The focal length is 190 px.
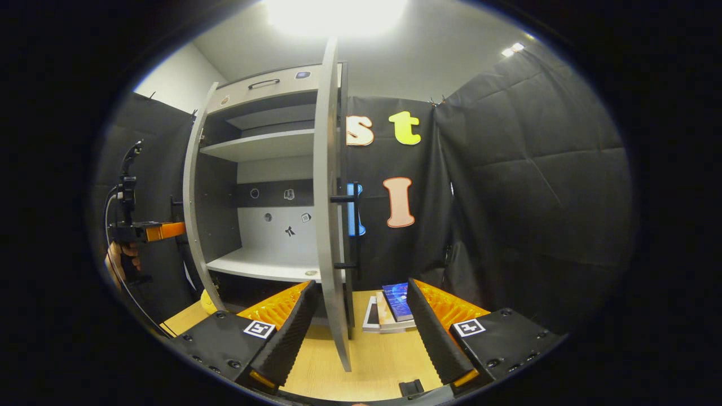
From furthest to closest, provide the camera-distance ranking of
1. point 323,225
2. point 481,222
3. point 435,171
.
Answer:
point 435,171 > point 481,222 > point 323,225

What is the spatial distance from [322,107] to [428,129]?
1.036 m

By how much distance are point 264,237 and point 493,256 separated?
1.020 m

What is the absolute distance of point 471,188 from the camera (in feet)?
2.580

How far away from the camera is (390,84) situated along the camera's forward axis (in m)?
1.004

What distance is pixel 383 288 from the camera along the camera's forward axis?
73.3 centimetres

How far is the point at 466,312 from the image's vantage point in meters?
0.081

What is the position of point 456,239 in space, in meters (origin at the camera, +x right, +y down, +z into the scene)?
(0.537, 0.210, 0.933)

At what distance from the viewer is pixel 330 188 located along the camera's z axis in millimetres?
209

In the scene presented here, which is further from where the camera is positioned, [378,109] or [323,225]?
[378,109]

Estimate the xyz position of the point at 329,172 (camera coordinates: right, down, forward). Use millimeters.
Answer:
(-37, -44, 200)

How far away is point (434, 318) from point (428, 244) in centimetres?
98.4

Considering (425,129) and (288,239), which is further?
(425,129)

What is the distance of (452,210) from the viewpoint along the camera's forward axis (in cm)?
95.3

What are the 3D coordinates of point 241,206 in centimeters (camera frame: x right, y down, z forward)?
(-53.9, -0.5, 68.1)

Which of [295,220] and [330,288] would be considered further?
[295,220]

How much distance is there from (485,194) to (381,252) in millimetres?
645

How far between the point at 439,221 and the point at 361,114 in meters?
0.861

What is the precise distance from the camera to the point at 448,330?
0.224 ft

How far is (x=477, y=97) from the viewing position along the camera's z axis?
58.6 centimetres

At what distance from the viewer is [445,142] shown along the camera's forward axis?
935 millimetres

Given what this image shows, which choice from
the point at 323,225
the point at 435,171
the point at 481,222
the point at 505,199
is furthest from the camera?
the point at 435,171

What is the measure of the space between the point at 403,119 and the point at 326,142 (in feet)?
3.377
